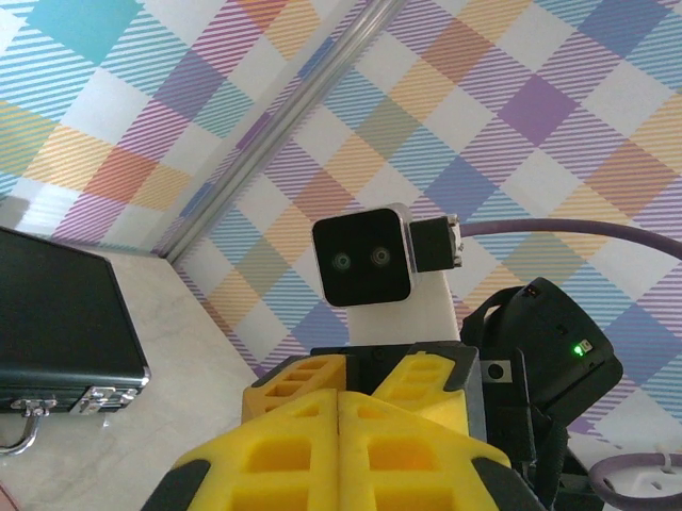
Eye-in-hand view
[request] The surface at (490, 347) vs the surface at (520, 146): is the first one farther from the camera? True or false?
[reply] false
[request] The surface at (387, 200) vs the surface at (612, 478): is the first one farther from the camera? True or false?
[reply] true
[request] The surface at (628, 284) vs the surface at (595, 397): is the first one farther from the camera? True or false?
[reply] true
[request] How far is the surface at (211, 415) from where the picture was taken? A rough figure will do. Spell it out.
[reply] fifty-seven centimetres
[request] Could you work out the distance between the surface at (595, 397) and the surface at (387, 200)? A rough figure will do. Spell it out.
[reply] fifty-five centimetres
